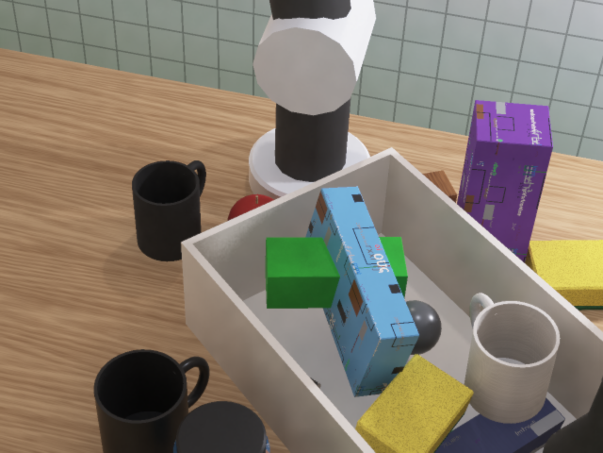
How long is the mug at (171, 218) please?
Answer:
roughly 0.109 m
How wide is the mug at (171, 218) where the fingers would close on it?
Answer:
roughly 0.070 m
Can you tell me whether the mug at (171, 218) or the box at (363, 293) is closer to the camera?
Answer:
the box
